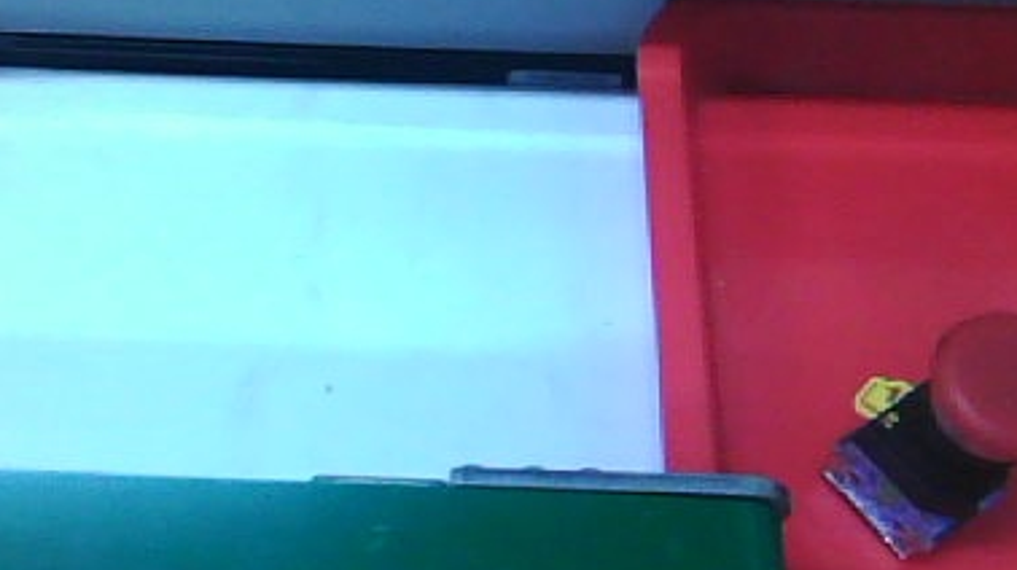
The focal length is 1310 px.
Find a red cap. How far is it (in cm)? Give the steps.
Pixel: (1012, 385)
Endpoints: (1012, 315), (1012, 461)
Apparent span = 461 − 315 = 146 px
Real span ≈ 3.6 cm
Distance = focal length × real span / apparent span = 1310 × 3.6 / 146 = 32.3 cm
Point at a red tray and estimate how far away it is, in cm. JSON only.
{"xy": [881, 173], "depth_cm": 43.4}
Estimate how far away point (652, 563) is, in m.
0.302
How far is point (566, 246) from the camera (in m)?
0.424
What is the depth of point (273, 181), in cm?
43.8
